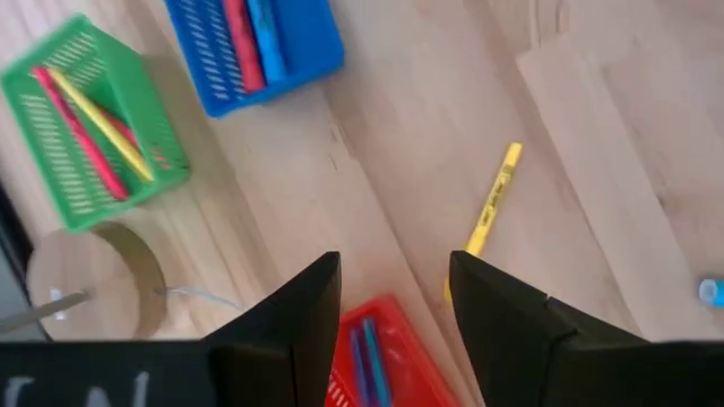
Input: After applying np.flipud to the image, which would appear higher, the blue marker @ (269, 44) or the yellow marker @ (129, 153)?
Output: the yellow marker
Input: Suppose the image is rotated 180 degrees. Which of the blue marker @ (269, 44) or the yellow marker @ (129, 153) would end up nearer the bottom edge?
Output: the blue marker
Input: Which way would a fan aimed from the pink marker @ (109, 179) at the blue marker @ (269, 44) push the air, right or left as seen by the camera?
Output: right
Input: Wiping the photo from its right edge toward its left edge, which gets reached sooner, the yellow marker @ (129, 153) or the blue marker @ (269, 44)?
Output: the blue marker
